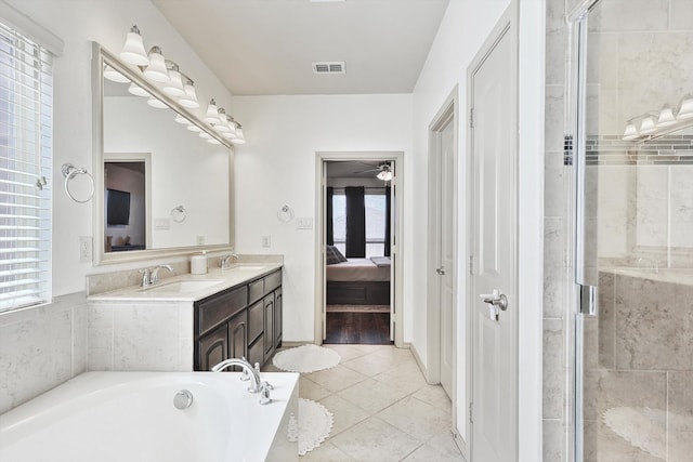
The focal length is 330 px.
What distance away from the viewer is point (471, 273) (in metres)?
1.74

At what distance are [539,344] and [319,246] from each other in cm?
267

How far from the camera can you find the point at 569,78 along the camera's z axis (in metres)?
1.03

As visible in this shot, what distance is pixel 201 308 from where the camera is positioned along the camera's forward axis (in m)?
1.73

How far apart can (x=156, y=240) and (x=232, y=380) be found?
4.24ft

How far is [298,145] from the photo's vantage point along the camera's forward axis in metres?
3.59

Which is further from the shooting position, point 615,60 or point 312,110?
point 312,110

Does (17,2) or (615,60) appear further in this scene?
(17,2)

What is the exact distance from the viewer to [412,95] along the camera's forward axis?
11.7 feet

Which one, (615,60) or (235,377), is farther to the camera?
(235,377)

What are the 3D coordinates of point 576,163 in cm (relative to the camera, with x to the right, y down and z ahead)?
(72, -21, 103)

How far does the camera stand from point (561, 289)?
3.46ft

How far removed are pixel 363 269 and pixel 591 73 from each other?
409cm

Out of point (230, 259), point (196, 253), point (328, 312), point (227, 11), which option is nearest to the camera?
point (227, 11)

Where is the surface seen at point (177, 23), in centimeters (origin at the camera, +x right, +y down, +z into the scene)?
(-122, -149, 238)

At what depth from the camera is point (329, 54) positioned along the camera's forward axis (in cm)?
282

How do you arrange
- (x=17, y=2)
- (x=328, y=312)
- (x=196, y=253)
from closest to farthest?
(x=17, y=2), (x=196, y=253), (x=328, y=312)

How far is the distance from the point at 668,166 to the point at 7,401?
2.35 meters

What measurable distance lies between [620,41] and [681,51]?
15cm

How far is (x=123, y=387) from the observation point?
1.43 meters

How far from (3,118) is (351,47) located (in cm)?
224

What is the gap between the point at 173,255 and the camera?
2.48m

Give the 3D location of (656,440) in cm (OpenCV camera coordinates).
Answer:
(91, 62, 98)
